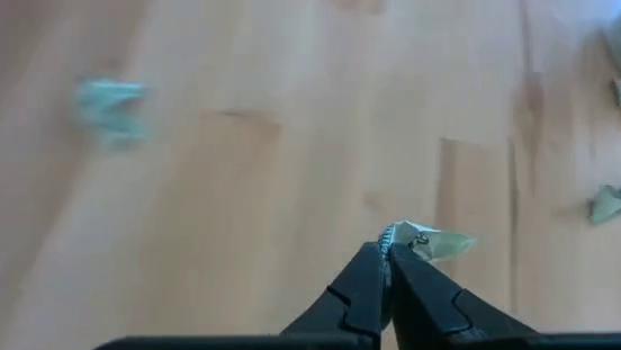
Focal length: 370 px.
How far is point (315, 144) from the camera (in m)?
0.20
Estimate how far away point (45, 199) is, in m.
0.17
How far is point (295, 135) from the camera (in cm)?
19.9
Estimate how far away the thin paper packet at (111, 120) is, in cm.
18.8
